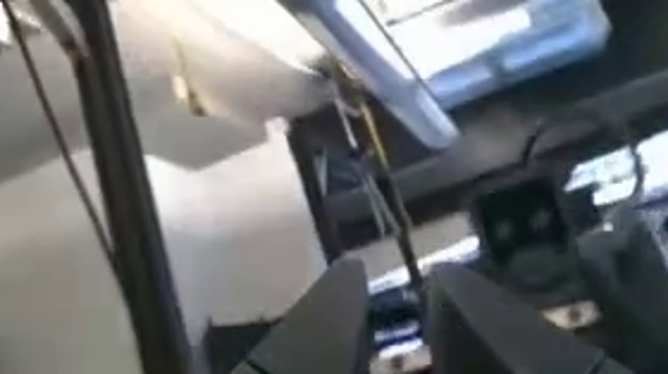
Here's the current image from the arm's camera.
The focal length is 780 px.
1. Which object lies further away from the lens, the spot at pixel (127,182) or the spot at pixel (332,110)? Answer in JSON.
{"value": "spot at pixel (332,110)"}
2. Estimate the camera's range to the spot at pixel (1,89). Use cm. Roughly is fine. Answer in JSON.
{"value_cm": 345}
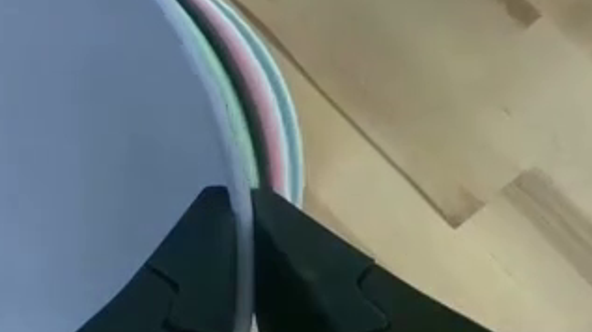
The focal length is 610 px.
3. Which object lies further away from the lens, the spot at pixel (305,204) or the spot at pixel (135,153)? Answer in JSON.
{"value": "spot at pixel (305,204)"}
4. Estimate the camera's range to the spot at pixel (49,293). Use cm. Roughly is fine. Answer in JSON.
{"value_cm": 13}
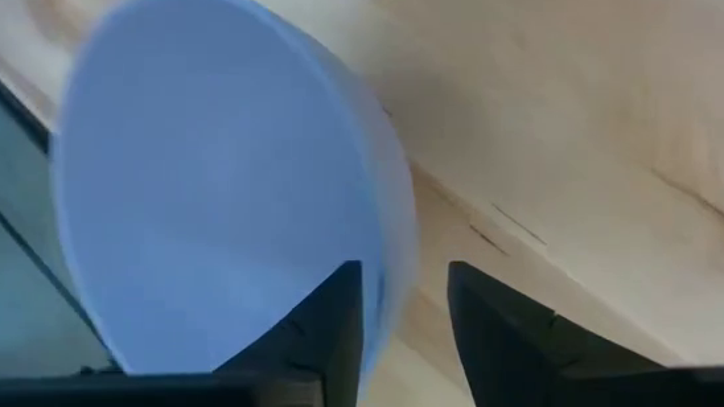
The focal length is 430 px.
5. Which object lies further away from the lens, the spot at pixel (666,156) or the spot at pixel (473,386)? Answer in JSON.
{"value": "spot at pixel (666,156)"}
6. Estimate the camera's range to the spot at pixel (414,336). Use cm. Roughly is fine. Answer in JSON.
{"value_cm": 19}
